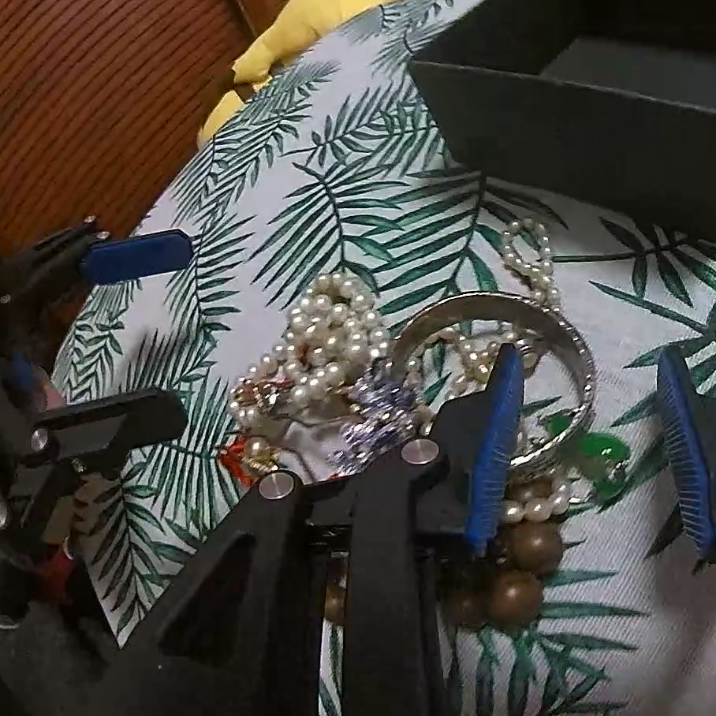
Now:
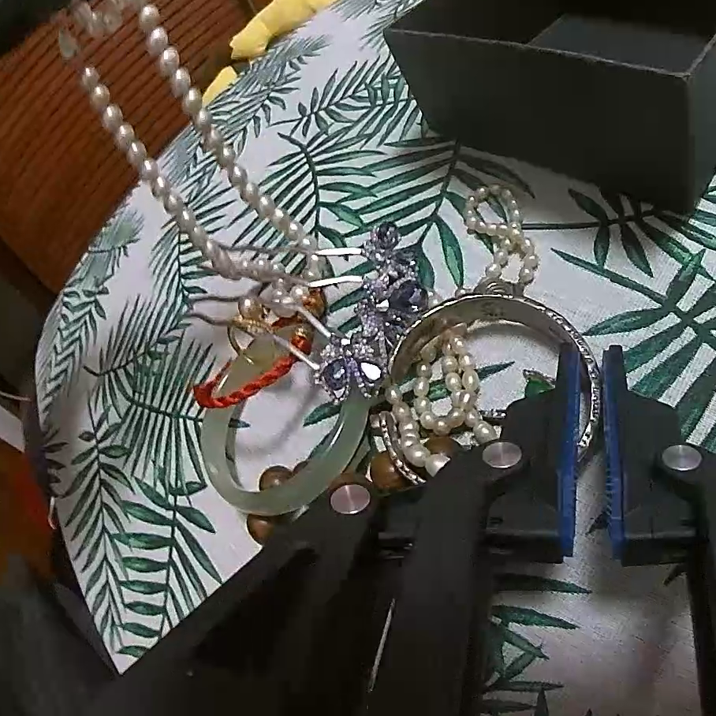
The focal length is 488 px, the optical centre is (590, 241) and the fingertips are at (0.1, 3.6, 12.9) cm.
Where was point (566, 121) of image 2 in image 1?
[602, 155]
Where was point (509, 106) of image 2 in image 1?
[543, 139]
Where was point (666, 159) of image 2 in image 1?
[704, 192]
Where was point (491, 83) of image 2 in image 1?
[525, 116]
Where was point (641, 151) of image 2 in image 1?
[678, 184]
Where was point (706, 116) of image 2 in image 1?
out of view
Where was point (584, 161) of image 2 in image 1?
[618, 193]
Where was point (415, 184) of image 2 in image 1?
[443, 217]
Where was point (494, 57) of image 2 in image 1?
[526, 91]
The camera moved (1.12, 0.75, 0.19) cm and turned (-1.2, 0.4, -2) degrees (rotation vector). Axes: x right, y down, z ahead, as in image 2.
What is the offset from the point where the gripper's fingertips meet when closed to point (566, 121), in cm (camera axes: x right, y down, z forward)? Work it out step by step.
In image 1: (602, 155)
Lens distortion: small
With the camera's turn undone = (602, 155) rotated by (1.2, -0.4, 2) degrees = (602, 145)
Parallax in x = 602 − 566 = 36 px
Pixels from centre = 602 − 590 = 12 px
Depth = (focal length × move right − pixels from centre × move ahead) ÷ parallax = (488 × 1.12 − 12 × 0.19) ÷ 36 = (546.56 − 2.28) ÷ 36 = 544.28 ÷ 36 = 15.1 cm
Right of the camera = (x − centre x) × depth ÷ focal length = (566 − 590) × 15.1 ÷ 488 = -0.7 cm
Down from the camera = (y − centre y) × depth ÷ focal length = (121 − 241) × 15.1 ÷ 488 = -3.7 cm
Offset = (right, down, depth) − fingertips = (-0.7, -3.7, 15.1) − (0.1, 3.6, 12.9) = (-0.8, -7.3, 2.2) cm
Would the fingertips close on that exact spot? no
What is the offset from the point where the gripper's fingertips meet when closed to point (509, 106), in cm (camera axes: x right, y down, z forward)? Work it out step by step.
In image 1: (543, 139)
Lens distortion: small
With the camera's turn undone = (543, 139) rotated by (1.2, -0.4, 2) degrees = (543, 127)
Parallax in x = 543 − 509 = 34 px
Pixels from centre = 543 − 590 = -47 px
Depth = (focal length × move right − pixels from centre × move ahead) ÷ parallax = (488 × 1.12 − (-47) × 0.19) ÷ 34 = (546.56 − (-8.93)) ÷ 34 = 555.49 ÷ 34 = 16.3 cm
Right of the camera ≈ -2.8 cm
Down from the camera ≈ -4.7 cm
Offset = (right, down, depth) − fingertips = (-2.8, -4.7, 16.3) − (0.1, 3.6, 12.9) = (-2.9, -8.3, 3.4) cm
Would the fingertips close on that exact spot? no
